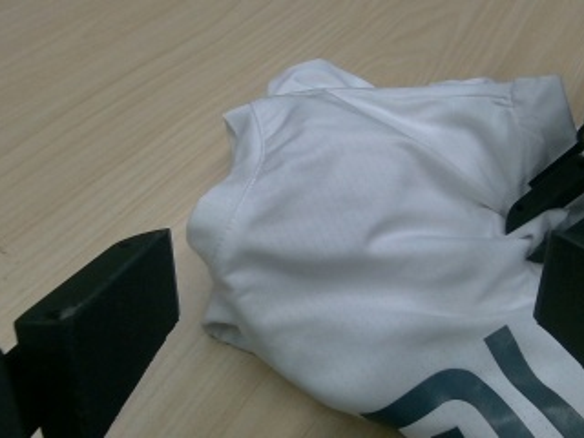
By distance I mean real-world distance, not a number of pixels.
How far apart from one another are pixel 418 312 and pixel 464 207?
5.5 centimetres

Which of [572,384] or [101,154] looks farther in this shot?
[101,154]

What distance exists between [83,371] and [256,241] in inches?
2.91

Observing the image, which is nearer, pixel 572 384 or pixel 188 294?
pixel 572 384

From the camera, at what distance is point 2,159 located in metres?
0.219

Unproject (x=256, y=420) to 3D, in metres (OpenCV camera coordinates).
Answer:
(-0.013, 0.078, 0.153)

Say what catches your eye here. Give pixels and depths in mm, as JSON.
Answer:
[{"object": "cloth", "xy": [364, 247], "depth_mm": 137}]

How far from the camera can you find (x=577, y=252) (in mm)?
78

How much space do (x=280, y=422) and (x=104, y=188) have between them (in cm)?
14.2

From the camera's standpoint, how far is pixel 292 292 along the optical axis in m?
0.140

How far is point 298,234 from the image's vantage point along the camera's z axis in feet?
0.445

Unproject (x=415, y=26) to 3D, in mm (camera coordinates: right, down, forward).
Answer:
(91, -143, 286)

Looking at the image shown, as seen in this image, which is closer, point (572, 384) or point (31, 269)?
point (572, 384)

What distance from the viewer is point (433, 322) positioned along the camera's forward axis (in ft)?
0.452

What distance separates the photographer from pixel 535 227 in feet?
0.526

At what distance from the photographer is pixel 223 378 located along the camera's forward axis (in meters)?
0.161

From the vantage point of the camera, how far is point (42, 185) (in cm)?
21.0

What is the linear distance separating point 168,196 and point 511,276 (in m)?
0.164
